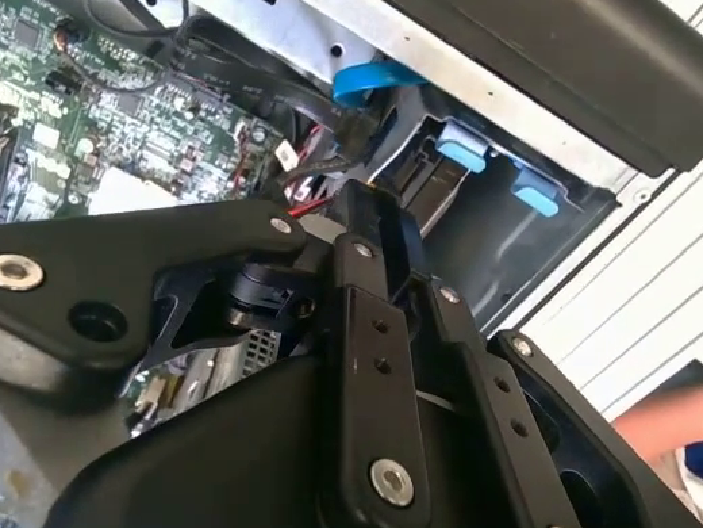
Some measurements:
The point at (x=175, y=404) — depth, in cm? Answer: 39.6 centimeters or so.
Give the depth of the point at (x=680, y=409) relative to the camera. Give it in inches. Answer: Roughly 23.9 inches from the viewpoint.
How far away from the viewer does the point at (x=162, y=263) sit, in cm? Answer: Estimated at 8.5 centimeters.
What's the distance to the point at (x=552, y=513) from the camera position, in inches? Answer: About 2.9 inches from the camera.
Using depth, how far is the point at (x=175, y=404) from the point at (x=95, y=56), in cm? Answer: Somewhere around 24.2 centimeters.
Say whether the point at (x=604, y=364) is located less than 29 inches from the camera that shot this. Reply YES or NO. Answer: YES
